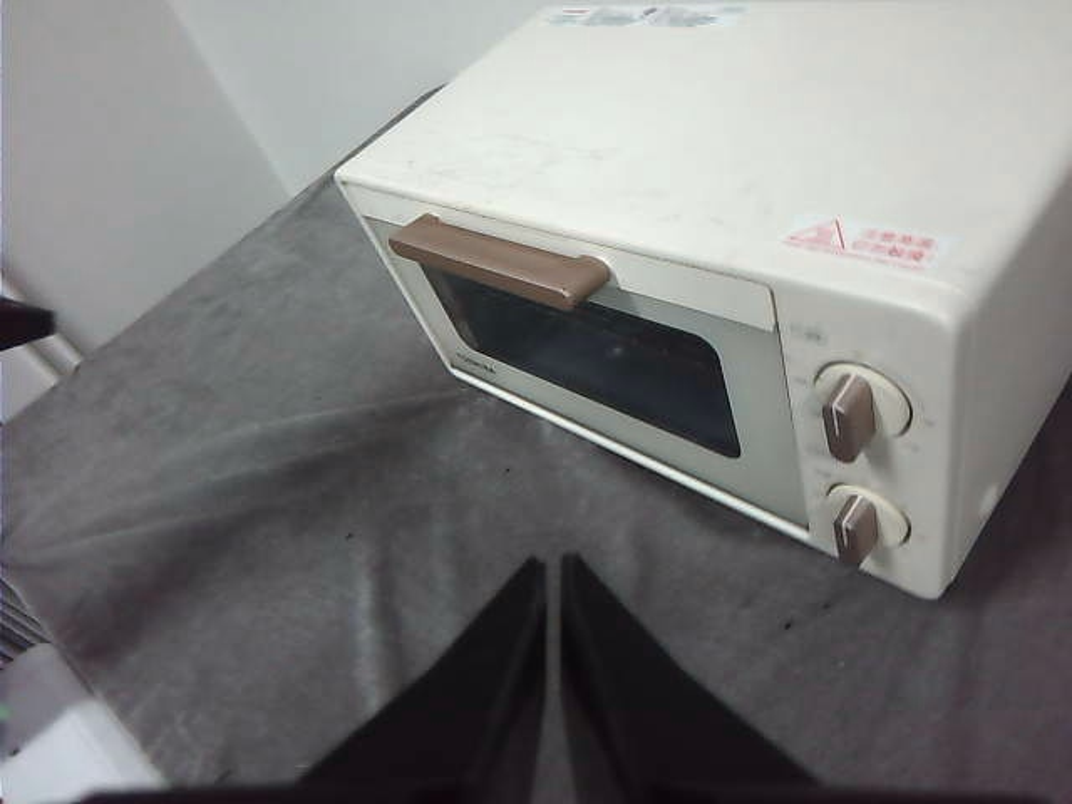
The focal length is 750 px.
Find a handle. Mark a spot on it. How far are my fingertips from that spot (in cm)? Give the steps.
Where the fingertips would meet: at (555, 580), depth ~ 12.3 cm
Handle: at (545, 277), depth ~ 34.4 cm
Forward = object depth - fingertip depth = 34.4 - 12.3 = 22.1 cm
Right of the fingertips ~ -0.3 cm
Down from the fingertips ~ -8.6 cm
Straight-line distance = sqrt(forward**2 + right**2 + down**2) = sqrt(22.1**2 + (-0.3)**2 + (-8.6)**2) = 23.7 cm
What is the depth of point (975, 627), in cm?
36.2
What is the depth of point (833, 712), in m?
0.357
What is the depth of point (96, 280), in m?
1.477
